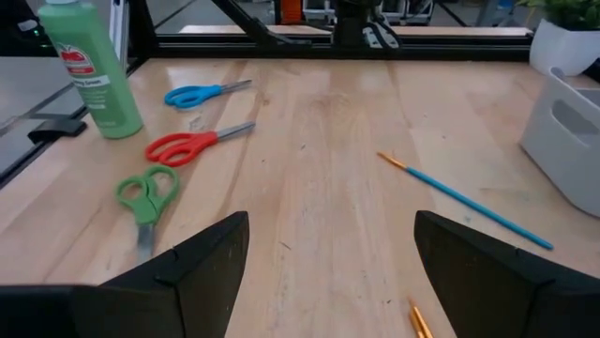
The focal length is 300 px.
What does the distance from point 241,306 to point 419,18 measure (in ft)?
7.213

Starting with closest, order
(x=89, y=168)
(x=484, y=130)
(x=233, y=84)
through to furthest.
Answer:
(x=89, y=168) < (x=484, y=130) < (x=233, y=84)

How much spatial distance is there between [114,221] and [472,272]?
0.282 meters

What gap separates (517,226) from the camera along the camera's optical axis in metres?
0.253

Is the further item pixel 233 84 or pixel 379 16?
pixel 379 16

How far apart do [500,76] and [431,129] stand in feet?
0.689

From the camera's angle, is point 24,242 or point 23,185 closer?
point 24,242

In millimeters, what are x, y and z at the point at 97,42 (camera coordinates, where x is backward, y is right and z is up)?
(-295, -202, 129)

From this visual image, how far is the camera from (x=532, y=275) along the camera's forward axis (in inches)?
2.40

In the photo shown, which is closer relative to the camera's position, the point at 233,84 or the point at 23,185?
the point at 23,185

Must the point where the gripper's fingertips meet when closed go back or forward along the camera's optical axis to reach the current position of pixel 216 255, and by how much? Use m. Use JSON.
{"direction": "back", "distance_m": 0.033}

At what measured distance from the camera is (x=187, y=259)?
2.70 inches

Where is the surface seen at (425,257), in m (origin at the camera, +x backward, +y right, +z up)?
(-0.098, 0.040, -0.027)

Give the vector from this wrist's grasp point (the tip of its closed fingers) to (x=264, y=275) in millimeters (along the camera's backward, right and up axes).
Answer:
(-116, -38, -58)

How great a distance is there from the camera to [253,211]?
27.2cm

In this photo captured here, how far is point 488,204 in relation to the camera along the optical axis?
27.4cm

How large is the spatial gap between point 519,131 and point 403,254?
244 millimetres

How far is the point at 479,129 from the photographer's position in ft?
1.194

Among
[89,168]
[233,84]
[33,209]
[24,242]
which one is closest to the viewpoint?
[24,242]

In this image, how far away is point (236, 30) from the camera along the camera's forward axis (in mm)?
629

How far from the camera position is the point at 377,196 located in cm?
28.3

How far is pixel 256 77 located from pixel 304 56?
10.6 centimetres

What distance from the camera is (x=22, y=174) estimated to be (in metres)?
0.314

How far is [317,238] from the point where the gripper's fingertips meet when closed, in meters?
0.144

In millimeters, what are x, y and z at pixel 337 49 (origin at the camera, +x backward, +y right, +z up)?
(-520, 61, 213)

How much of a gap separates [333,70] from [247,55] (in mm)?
158

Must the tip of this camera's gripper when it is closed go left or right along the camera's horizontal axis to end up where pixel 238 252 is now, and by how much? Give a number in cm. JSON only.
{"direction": "left", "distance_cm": 3.0}
